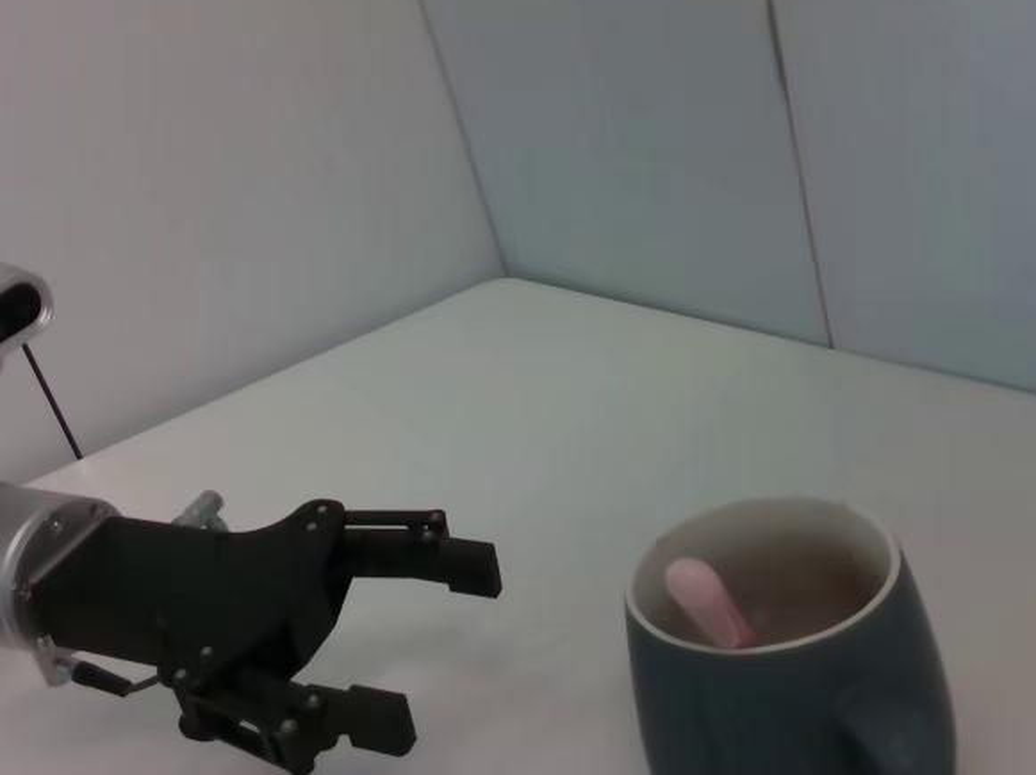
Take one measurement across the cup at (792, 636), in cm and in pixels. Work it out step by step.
True size ≈ 8.5 cm
Endpoints: (628, 636), (933, 636)
Size in pixels = 933 - 628 = 305 px
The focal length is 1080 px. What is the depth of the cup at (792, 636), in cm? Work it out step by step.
Distance from the camera = focal length * true size / size in pixels = 1080 * 8.5 / 305 = 30.1 cm
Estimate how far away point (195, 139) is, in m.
0.786
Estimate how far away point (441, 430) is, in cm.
67.4
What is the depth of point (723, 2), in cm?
58.9
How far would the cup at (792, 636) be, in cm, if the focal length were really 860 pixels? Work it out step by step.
Distance from the camera = focal length * true size / size in pixels = 860 * 8.5 / 305 = 24.0 cm
